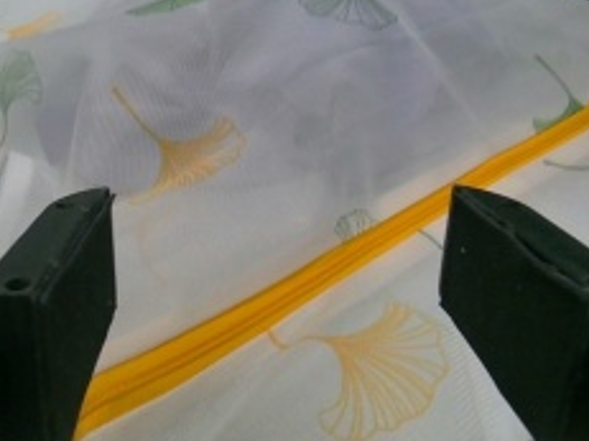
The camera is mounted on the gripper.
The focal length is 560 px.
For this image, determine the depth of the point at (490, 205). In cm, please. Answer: 9.7 cm
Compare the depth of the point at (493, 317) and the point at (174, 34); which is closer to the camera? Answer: The point at (493, 317)
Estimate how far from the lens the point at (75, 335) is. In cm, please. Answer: 7.6 cm
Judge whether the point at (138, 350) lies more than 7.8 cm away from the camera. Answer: Yes
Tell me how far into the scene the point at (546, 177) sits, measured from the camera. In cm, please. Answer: 27.3 cm
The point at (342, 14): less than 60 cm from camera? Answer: Yes
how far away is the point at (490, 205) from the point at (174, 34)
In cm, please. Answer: 20.4 cm
